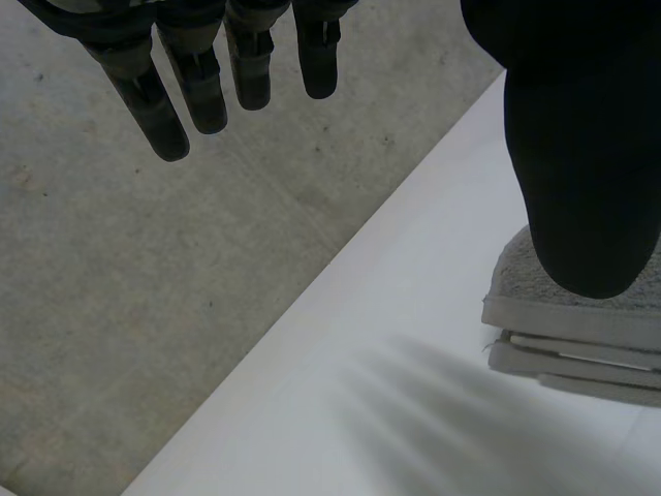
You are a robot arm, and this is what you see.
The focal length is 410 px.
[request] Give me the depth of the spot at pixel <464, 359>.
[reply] Around 296 mm.
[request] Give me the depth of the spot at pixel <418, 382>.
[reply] Around 313 mm.
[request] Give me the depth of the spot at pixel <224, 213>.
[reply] Around 645 mm.
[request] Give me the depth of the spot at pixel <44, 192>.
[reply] Around 558 mm.
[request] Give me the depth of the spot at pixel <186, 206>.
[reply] Around 624 mm.
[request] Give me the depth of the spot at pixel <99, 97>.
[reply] Around 578 mm.
